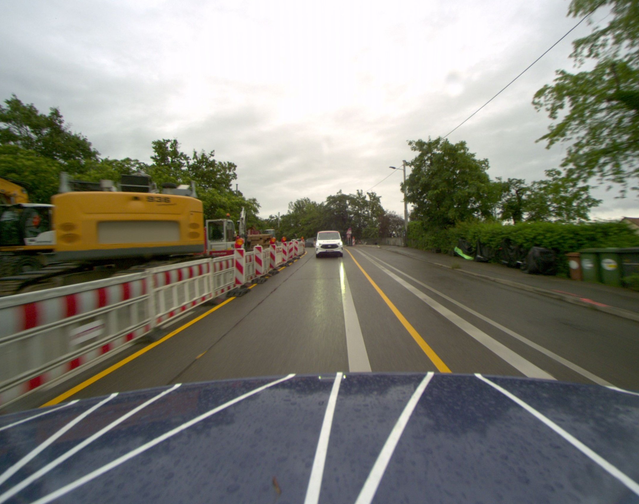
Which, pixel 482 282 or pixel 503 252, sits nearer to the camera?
pixel 482 282

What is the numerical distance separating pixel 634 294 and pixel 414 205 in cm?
1544

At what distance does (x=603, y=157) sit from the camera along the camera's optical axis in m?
8.60

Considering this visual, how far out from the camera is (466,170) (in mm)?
16524

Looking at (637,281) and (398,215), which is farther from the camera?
(398,215)

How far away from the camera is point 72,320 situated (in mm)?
3380

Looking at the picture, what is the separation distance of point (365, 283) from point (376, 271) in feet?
9.27

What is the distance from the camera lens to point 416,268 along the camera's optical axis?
12705 millimetres

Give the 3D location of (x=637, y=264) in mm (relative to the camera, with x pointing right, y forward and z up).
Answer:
(7670, 5908, -306)

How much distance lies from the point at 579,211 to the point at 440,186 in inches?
312

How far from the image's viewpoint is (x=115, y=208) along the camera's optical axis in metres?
6.42

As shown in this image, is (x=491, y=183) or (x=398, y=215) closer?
(x=491, y=183)

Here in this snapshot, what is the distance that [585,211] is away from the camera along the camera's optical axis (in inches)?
577

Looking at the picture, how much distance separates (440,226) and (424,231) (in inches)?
110

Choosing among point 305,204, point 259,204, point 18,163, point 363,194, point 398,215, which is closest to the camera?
point 18,163

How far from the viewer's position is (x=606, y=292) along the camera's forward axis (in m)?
6.55

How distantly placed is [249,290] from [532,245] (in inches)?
393

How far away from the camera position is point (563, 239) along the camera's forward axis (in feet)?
26.9

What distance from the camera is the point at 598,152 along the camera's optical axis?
1016 centimetres

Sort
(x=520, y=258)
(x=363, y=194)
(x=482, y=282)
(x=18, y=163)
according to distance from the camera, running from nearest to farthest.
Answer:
1. (x=482, y=282)
2. (x=520, y=258)
3. (x=18, y=163)
4. (x=363, y=194)

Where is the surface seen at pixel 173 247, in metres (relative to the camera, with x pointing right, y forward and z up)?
(-3.63, 7.10, 0.13)

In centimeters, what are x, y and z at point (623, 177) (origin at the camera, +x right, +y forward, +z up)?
(1115, 886, 271)

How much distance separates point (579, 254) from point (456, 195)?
9584 millimetres
